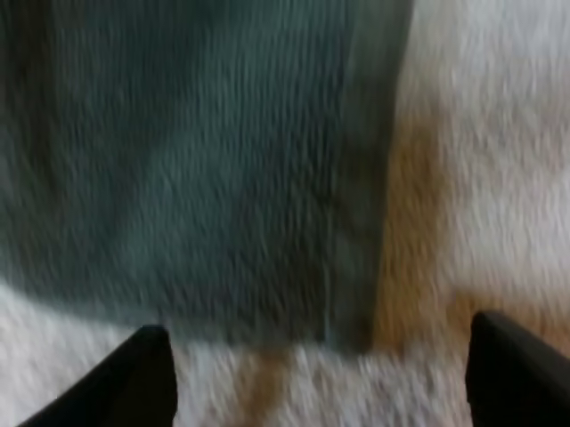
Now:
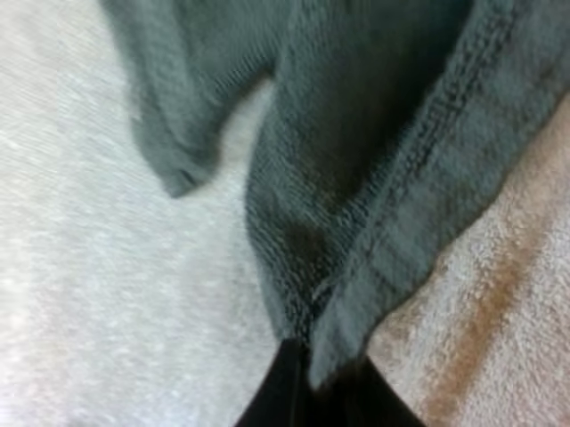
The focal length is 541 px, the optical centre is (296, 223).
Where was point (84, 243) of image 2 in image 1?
out of view
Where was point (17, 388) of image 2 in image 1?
out of view
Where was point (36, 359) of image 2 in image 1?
out of view
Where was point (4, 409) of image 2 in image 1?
out of view
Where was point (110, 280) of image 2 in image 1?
out of view
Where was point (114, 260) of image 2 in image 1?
out of view
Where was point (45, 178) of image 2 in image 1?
out of view
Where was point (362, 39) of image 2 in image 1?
out of view
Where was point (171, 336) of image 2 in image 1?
out of view
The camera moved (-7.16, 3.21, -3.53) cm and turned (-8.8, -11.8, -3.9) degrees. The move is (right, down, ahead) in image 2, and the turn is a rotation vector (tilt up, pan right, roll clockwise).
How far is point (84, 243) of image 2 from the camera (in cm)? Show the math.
Match in image 1: out of view, so can't triangulate
Depth ≈ 28.5 cm
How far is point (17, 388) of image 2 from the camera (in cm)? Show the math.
Match in image 1: out of view, so can't triangulate
Depth ≈ 33.9 cm
